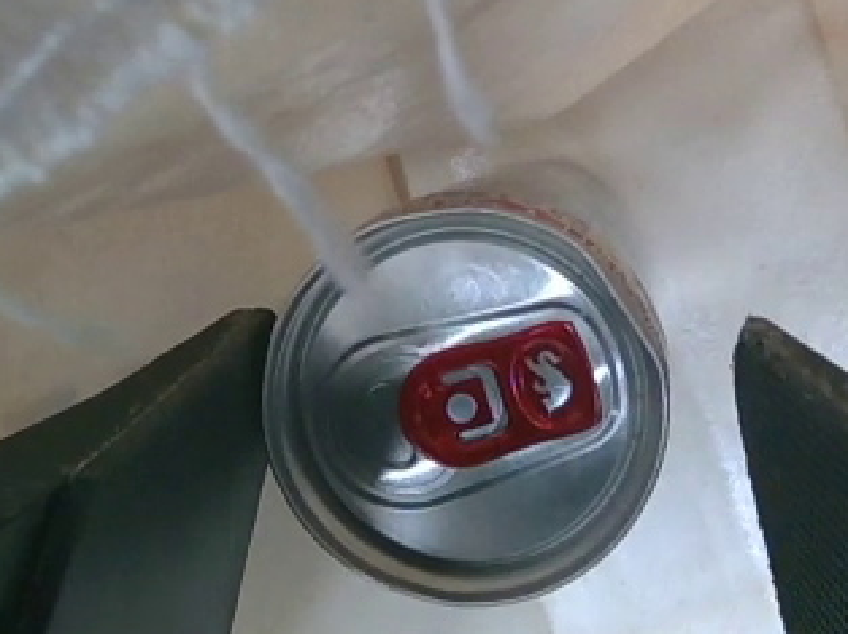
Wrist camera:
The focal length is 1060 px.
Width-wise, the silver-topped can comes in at 2.1 inches.
